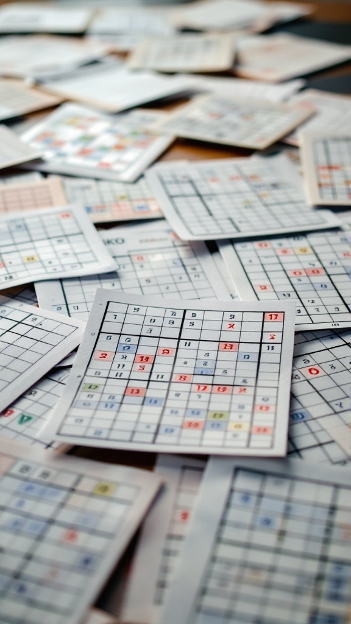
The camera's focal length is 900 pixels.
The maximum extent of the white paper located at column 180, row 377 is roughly 13.0 cm.
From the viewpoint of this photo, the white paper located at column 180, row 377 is 52.7 cm away.
